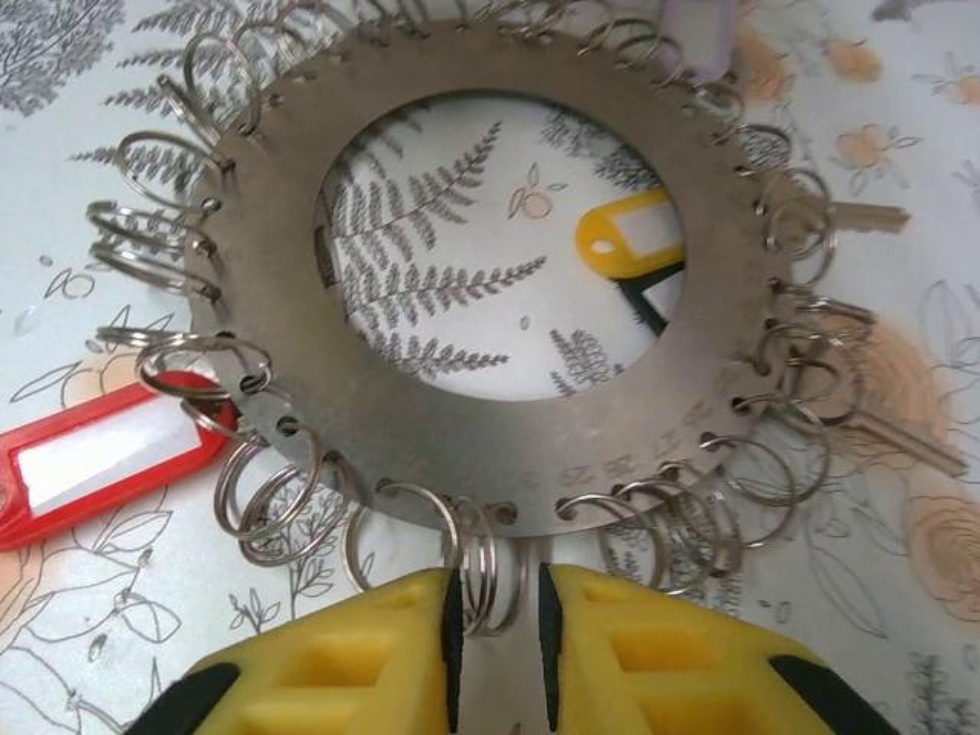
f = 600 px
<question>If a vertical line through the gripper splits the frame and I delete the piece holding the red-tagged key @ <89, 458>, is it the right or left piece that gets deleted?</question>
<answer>left</answer>
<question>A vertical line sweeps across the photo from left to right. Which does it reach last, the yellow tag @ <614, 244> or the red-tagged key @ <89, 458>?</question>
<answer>the yellow tag</answer>
